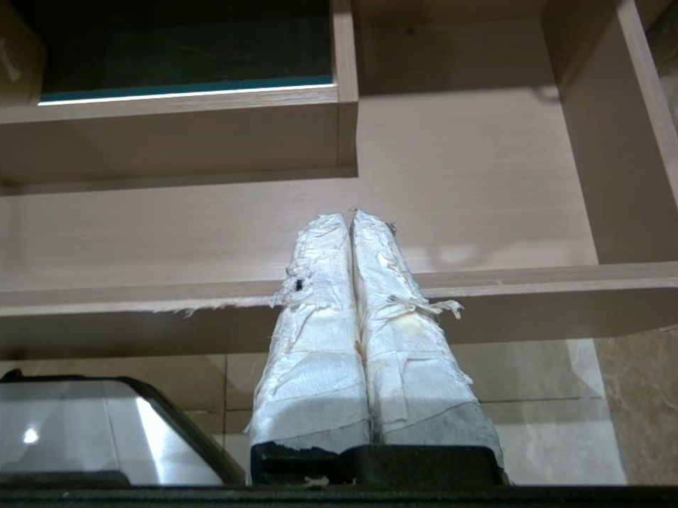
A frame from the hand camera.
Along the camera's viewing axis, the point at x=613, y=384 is 0.69 metres out.
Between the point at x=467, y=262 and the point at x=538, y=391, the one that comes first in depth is the point at x=467, y=262.
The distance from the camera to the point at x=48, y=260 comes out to 0.49 metres.
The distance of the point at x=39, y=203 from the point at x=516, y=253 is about 0.54 metres.
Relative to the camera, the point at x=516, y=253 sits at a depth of 0.49 metres.
